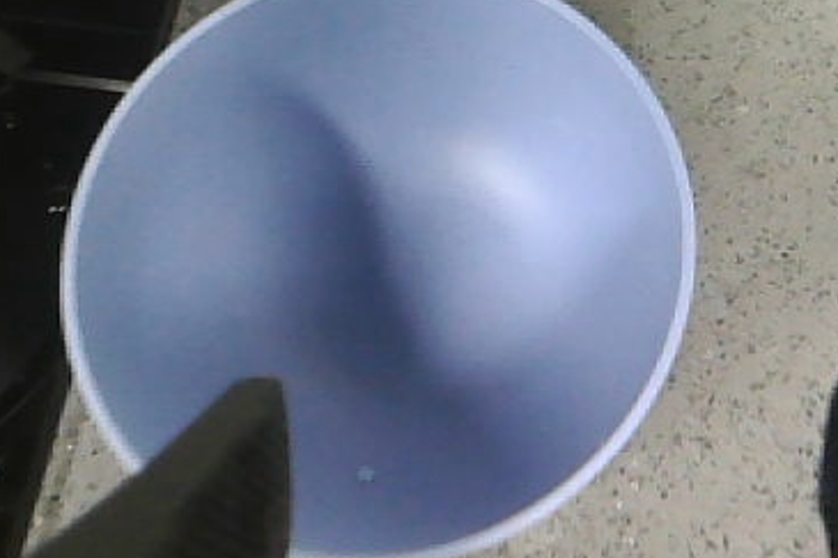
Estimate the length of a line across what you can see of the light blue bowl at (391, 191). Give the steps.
Actual span ≈ 15.2 cm
Opposite edges: (124, 100), (643, 414)
Apparent span = √((643 − 124)² + (414 − 100)²) = 607 px
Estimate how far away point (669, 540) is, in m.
0.31
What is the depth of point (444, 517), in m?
0.26
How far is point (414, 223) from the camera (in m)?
0.33
